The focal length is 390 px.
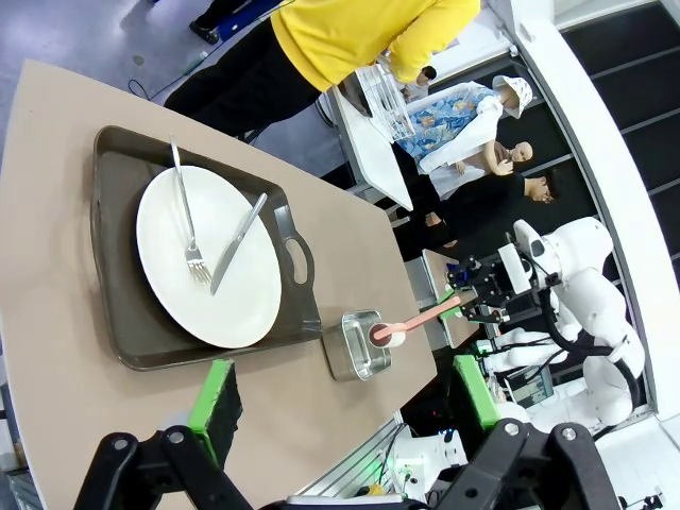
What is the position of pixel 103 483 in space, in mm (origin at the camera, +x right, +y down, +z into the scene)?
(-60, 56, 73)

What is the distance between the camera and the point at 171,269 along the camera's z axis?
0.424m

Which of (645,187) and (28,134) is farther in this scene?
(645,187)

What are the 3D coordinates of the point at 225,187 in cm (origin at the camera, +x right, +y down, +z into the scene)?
(-16.9, -10.9, 55.4)

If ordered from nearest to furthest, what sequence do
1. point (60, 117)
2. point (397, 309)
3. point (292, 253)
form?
point (60, 117) < point (292, 253) < point (397, 309)

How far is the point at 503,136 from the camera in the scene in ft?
13.996

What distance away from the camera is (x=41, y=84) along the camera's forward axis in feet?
1.061

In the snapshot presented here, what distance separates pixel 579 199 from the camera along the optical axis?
3.881 m

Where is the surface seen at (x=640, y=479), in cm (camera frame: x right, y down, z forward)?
(280.0, 203.6, 235.3)

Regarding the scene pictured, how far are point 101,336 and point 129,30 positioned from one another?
1991 mm

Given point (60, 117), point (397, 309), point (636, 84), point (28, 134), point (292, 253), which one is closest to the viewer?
point (28, 134)

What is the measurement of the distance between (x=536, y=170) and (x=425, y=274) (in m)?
2.856

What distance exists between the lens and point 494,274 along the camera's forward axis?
0.613m

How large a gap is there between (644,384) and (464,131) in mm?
3869

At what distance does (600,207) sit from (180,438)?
4736mm

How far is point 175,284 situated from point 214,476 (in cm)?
37.7

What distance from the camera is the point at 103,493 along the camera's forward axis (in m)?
0.070

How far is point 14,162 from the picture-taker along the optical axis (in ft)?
0.924

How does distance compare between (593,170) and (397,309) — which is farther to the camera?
(593,170)

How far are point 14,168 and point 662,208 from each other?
486.8 centimetres

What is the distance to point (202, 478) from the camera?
0.081 m

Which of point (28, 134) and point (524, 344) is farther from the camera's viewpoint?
point (524, 344)

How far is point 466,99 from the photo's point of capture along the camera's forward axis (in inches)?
80.71
